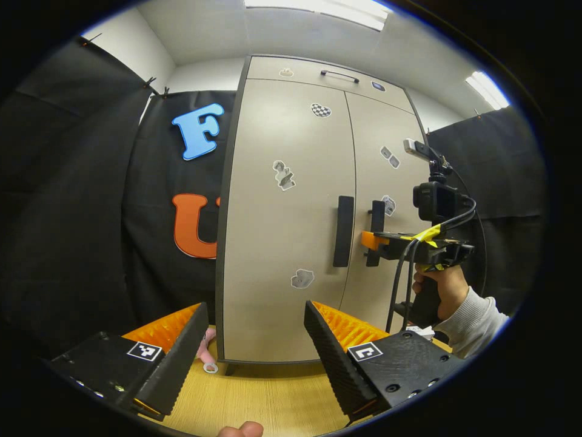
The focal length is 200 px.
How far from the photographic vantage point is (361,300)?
35.6cm

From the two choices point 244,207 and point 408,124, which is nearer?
point 244,207

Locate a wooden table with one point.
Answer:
(264, 394)

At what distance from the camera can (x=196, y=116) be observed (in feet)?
2.277

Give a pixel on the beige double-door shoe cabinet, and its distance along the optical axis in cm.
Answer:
(300, 212), 33.6 cm

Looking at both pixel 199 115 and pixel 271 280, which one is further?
pixel 199 115

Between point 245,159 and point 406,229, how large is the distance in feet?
1.208

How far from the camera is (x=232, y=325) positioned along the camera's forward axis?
31.4cm

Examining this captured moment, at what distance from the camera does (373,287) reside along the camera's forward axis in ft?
1.184

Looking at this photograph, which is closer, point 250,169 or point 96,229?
point 250,169

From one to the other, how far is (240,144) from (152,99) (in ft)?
2.789

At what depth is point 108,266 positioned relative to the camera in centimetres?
43.6

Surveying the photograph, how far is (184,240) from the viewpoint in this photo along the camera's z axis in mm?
658

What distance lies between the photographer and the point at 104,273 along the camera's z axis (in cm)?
41.2

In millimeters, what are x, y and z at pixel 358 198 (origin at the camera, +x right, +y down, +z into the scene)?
(130, -44, 354)

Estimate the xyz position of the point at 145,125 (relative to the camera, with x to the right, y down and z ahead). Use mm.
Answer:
(-642, -496, 602)

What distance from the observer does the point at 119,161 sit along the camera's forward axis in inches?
19.13

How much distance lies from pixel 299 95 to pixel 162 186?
2.056ft

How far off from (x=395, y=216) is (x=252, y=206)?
29.2 centimetres
